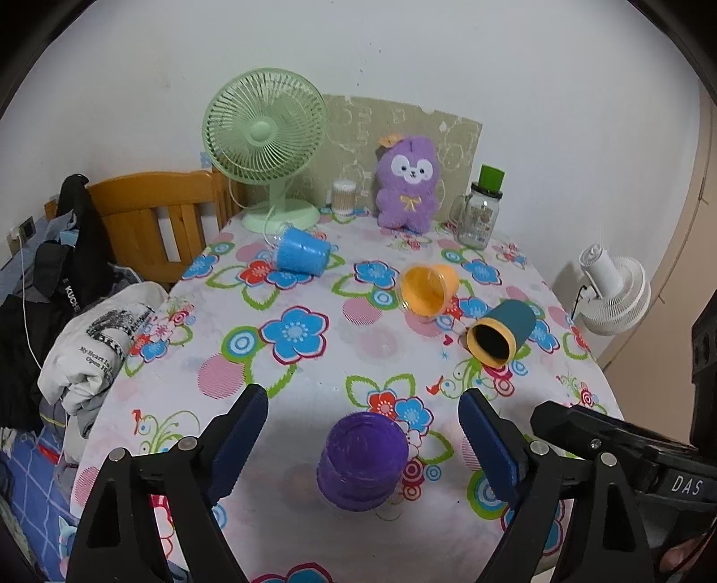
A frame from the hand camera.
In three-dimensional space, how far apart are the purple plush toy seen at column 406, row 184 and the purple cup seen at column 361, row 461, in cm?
52.7 centimeters.
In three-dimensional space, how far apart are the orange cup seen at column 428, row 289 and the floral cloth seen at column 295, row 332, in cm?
18.8 centimeters.
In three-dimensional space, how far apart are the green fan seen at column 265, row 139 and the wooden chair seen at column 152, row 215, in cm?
51.9 centimeters.
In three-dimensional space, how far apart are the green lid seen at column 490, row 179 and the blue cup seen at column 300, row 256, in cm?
40.9 centimeters.
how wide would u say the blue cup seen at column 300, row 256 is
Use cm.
8.0 centimeters.
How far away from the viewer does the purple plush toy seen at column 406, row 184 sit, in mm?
527 millimeters.
